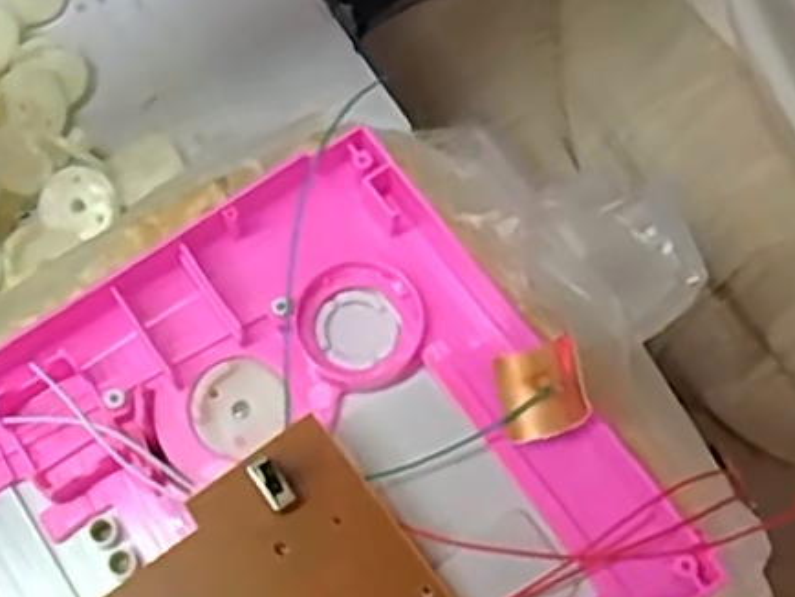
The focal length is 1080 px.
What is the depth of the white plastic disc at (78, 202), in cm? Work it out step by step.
Edge pixels: (37, 203), (119, 203)
Physical span ~ 2.4 cm
Span in pixels = 119 - 37 = 82 px
Depth = focal length * physical span / span in pixels = 1080 * 2.4 / 82 = 31.6 cm
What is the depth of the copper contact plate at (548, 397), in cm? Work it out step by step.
Edge pixels: (528, 348), (553, 438)
Physical span ~ 2.1 cm
Span in pixels = sqrt((553 - 528)**2 + (438 - 348)**2) = 93 px
Depth = focal length * physical span / span in pixels = 1080 * 2.1 / 93 = 24.4 cm
